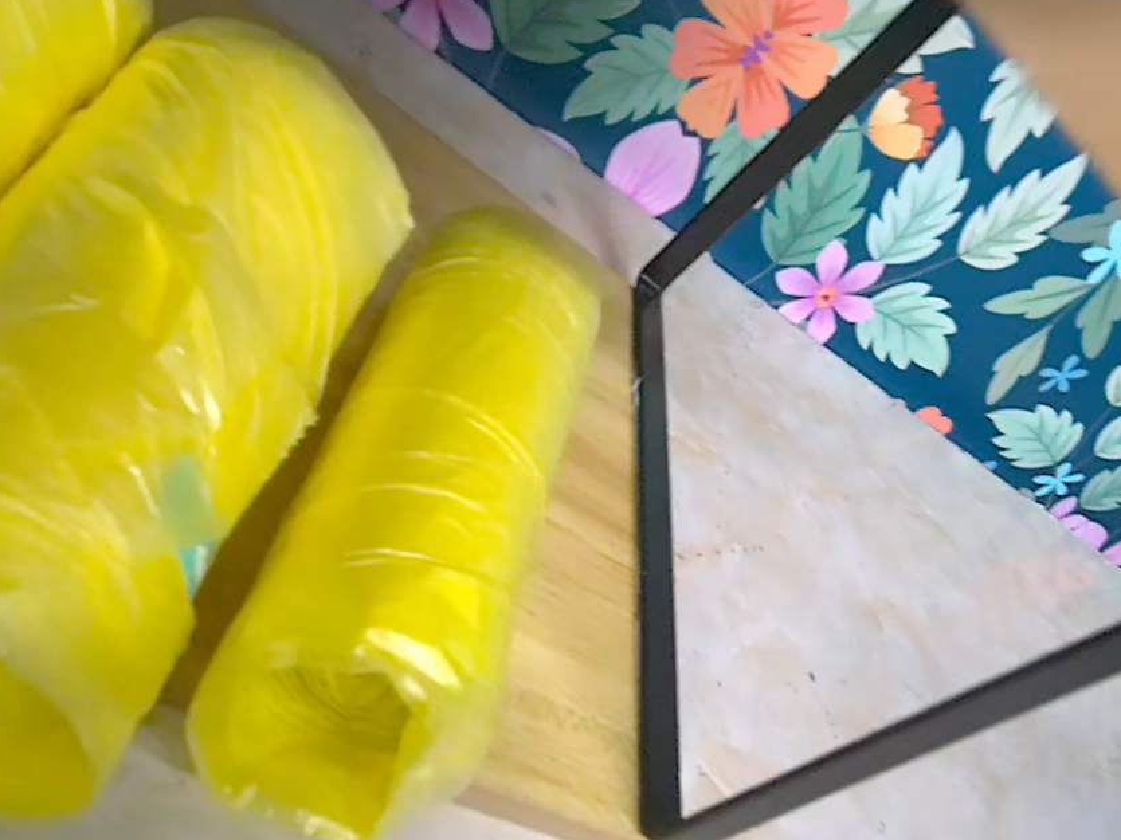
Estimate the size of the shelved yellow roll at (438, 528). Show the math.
Actual size ≈ 14.5 cm
Endpoints: (290, 823), (575, 259)
Apparent size = √((575 − 290)² + (823 − 259)²) = 632 px
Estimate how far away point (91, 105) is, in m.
0.161
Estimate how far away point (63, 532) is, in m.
0.110
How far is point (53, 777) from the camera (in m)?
0.127
